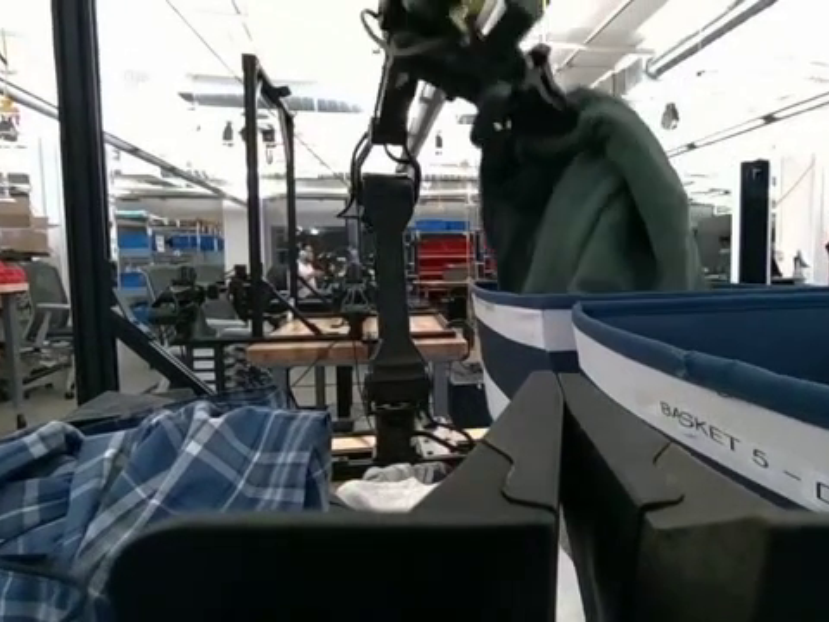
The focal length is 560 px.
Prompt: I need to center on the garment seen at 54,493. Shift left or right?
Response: Left

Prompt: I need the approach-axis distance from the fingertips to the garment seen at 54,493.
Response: 0.120 meters

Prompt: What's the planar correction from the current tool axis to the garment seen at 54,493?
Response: Left 0.221 meters, then down 0.120 meters

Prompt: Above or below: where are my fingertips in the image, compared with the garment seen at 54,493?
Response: Above

